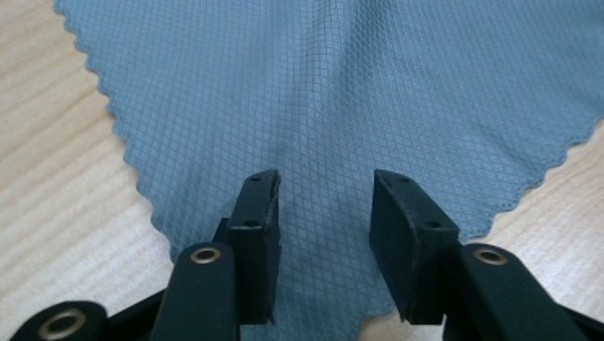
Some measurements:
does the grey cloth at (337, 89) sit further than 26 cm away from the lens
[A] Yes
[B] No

B

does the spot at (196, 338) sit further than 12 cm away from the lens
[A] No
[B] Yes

A

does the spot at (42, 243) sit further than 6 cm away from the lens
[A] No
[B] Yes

B

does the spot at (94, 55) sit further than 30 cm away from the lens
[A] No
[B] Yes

A

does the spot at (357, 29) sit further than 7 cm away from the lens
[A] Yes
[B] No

A

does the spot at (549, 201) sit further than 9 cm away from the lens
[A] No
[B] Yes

B

